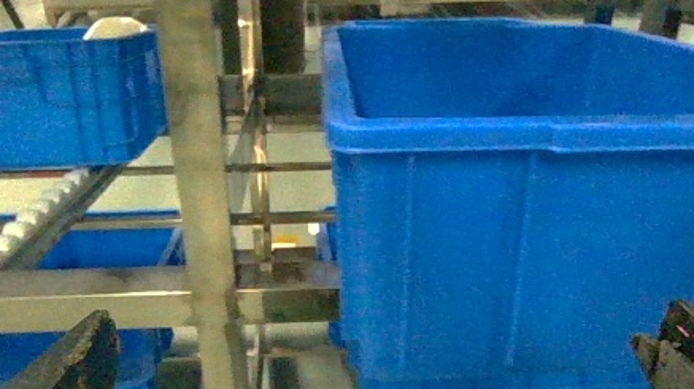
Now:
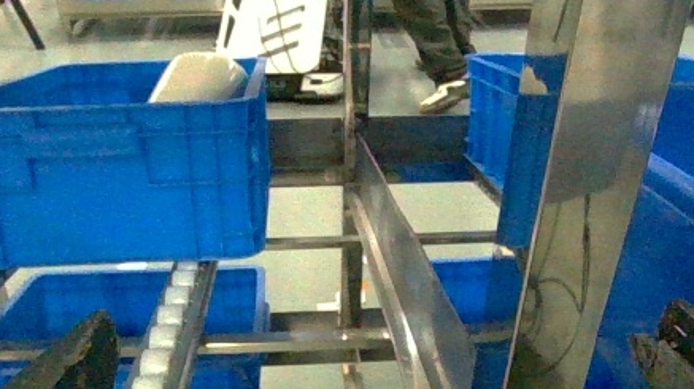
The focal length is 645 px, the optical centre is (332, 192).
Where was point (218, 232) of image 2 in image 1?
[98, 142]
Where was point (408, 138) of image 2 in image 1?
[302, 94]
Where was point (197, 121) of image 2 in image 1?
[77, 54]
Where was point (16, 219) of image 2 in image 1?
out of view
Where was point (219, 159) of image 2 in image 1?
[97, 85]
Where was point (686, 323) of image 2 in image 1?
on the gripper
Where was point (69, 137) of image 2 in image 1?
out of view
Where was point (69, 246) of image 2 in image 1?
out of view
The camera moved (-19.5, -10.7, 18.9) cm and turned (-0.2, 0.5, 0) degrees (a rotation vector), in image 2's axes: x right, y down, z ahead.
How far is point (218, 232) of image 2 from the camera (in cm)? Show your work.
Match in image 1: (98, 142)
Lens distortion: small
Without the rotation = (98, 142) rotated by (0.2, -0.5, 0) degrees = (92, 140)
Shift in x = 92 − 218 = -126 px
Pixels from centre = 92 − 332 = -240 px
Depth = (focal length × move right − pixels from centre × move ahead) / shift = (645 × (-19.5) − (-240) × 18.9) / (-126) = (-12577.5 − (-4536)) / (-126) = -8041.5 / (-126) = 63.8 cm
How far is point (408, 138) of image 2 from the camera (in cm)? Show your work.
Match in image 1: (302, 94)
Lens distortion: small
Without the rotation = (302, 94) rotated by (0.2, -0.5, 0) degrees = (296, 92)
Shift in x = 296 − 408 = -112 px
Pixels from centre = 296 − 332 = -36 px
Depth = (focal length × move right − pixels from centre × move ahead) / shift = (645 × (-19.5) − (-36) × 18.9) / (-112) = (-12577.5 − (-680.4)) / (-112) = -11897.1 / (-112) = 106.2 cm
